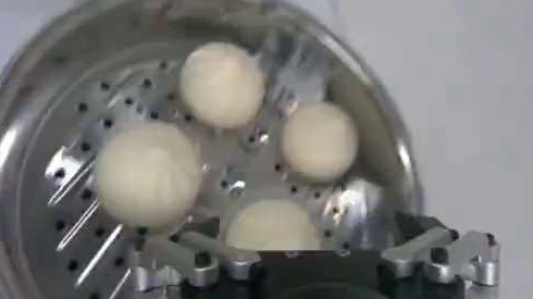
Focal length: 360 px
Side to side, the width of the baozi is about 7 centimetres.
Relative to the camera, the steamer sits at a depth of 24 centimetres.
